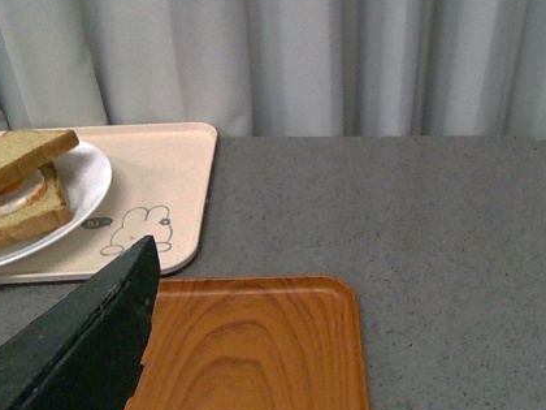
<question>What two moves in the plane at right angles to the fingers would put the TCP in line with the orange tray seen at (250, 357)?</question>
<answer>left 6.2cm, down 27.9cm</answer>
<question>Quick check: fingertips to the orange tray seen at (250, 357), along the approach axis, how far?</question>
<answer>18.1cm</answer>
